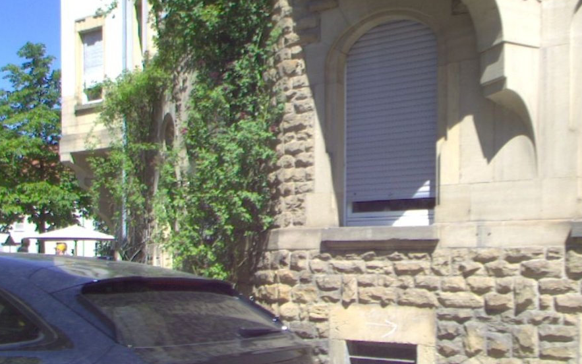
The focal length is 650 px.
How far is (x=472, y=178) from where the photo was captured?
5932 millimetres

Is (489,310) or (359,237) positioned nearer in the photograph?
(489,310)

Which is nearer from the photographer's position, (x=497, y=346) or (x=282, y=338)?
(x=282, y=338)

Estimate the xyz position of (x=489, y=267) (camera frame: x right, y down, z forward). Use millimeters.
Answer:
(1789, 732, 5678)

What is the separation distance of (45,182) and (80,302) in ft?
77.1

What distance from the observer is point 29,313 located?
278 centimetres

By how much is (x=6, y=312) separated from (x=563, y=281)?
14.2 feet

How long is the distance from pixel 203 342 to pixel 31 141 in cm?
2425

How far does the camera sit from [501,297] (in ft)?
18.3

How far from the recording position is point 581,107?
5520 mm

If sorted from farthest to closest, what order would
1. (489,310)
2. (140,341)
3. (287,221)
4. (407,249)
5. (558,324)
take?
(287,221), (407,249), (489,310), (558,324), (140,341)

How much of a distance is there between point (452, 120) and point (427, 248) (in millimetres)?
1185

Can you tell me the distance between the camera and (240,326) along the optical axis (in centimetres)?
316

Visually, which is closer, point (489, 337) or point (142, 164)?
point (489, 337)

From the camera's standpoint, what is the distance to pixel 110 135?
59.4ft

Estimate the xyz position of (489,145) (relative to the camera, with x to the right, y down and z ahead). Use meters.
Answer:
(1.81, -0.32, 5.88)

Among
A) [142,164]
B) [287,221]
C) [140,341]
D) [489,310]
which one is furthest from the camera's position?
[142,164]

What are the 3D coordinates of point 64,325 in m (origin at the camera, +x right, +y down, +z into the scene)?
(-0.90, 0.56, 2.61)

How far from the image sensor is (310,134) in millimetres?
6975

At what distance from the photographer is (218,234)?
8095 mm

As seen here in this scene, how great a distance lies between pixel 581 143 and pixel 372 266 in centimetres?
221

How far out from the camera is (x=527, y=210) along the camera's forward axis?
5.61m

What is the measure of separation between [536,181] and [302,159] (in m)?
2.47
